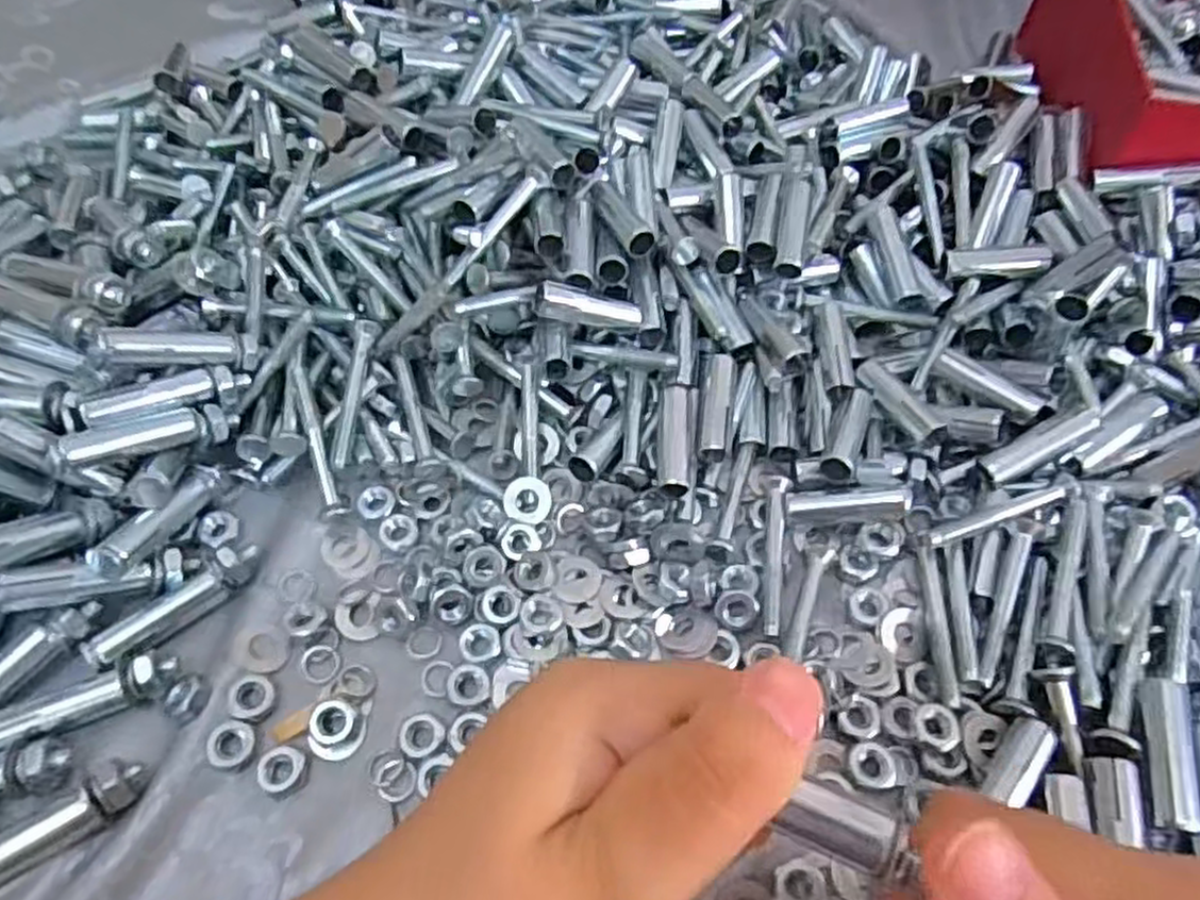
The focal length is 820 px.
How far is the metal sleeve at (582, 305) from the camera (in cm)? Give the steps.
Edge pixels: (537, 297), (642, 319)
Real size ≈ 3.9 cm
Size in the image = sqrt((642 - 537)^2 + (319 - 297)^2) = 107 px
Depth = focal length * real size / size in the image = 820 * 3.9 / 107 = 29.9 cm
